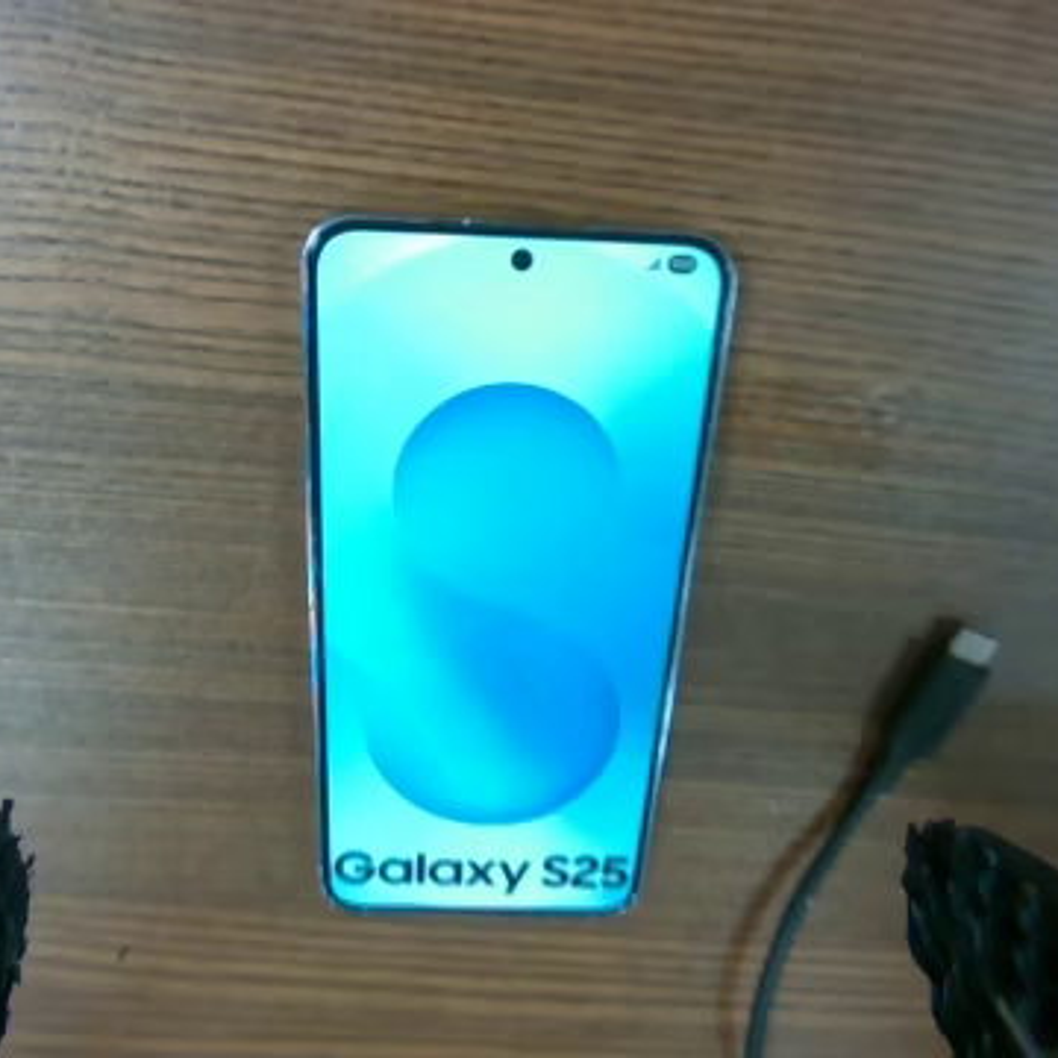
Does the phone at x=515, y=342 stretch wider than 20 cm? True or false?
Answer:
false
